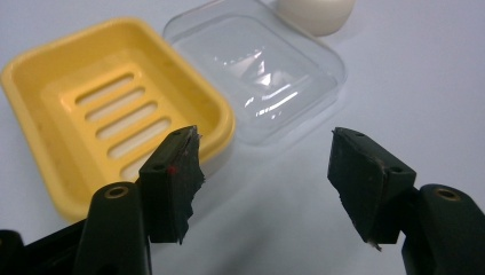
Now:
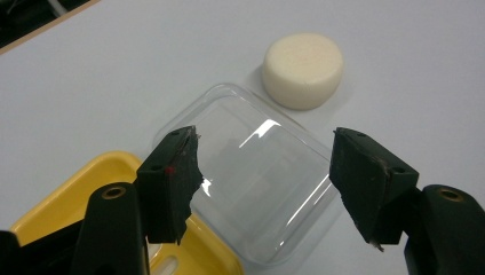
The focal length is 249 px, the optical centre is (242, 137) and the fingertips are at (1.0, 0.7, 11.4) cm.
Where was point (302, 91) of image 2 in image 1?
[316, 6]
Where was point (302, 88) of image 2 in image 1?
[317, 5]
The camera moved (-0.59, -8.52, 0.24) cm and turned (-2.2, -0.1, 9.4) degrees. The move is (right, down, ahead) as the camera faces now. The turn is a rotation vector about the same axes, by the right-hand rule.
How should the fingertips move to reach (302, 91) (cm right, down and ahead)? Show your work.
Match in image 1: (316, 6)
Lens distortion: small
Corrected for the turn = (316, 6) rotated by (2.2, 0.1, -9.4) degrees = (294, -17)
Parallax in y = -17 - 91 = -108 px
Pixels from centre = -17 - 137 = -154 px
Depth = (focal length * move down - pixels from centre * move ahead) / parallax = (249 * (-8.52) - (-154) * 0.24) / (-108) = (-2121.48 - (-36.96)) / (-108) = -2084.52 / (-108) = 19.3 cm
Right of the camera = (x - centre x) * depth / focal length = (302 - 242) * 19.3 / 249 = 4.7 cm
Down from the camera = (y - centre y) * depth / focal length = (91 - 137) * 19.3 / 249 = -3.6 cm
From the fingertips = (right, down, depth) - fingertips = (4.7, -3.6, 19.3) - (1.0, 0.7, 11.4) = (3.7, -4.3, 7.9) cm
Is that point where the fingertips would close? no
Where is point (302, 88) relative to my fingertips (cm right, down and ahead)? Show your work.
Match in image 1: (317, 5)
Lens distortion: small
Corrected for the turn = (317, 5) rotated by (2.2, 0.1, -9.4) degrees = (295, -18)
Parallax in y = -18 - 88 = -106 px
Pixels from centre = -18 - 137 = -155 px
Depth = (focal length * move down - pixels from centre * move ahead) / parallax = (249 * (-8.52) - (-155) * 0.24) / (-106) = (-2121.48 - (-37.2)) / (-106) = -2084.28 / (-106) = 19.7 cm
Right of the camera = (x - centre x) * depth / focal length = (302 - 242) * 19.7 / 249 = 4.7 cm
Down from the camera = (y - centre y) * depth / focal length = (88 - 137) * 19.7 / 249 = -3.9 cm
From the fingertips = (right, down, depth) - fingertips = (4.7, -3.9, 19.7) - (1.0, 0.7, 11.4) = (3.7, -4.6, 8.3) cm
Is that point where the fingertips would close? no
